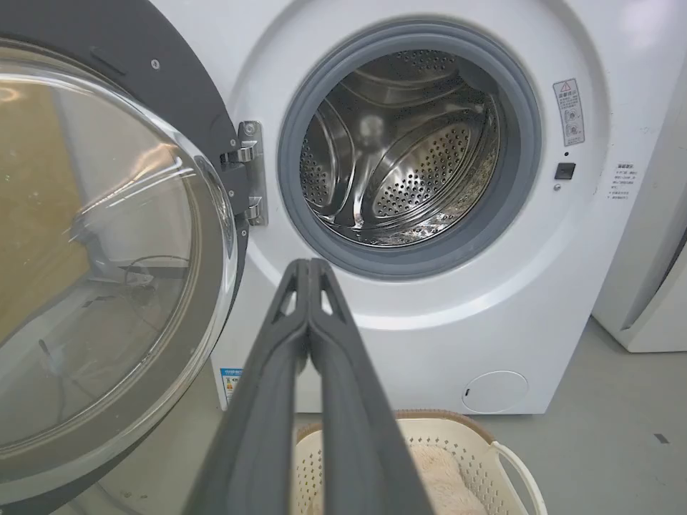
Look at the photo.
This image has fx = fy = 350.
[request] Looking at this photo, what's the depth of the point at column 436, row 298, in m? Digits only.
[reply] 0.558
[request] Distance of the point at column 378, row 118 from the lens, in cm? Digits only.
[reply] 78.4
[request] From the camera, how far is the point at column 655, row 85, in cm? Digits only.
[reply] 40.6
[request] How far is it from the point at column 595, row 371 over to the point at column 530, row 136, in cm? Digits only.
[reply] 63.5
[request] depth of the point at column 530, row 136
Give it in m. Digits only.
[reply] 0.445
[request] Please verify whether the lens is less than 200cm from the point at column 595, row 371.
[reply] yes
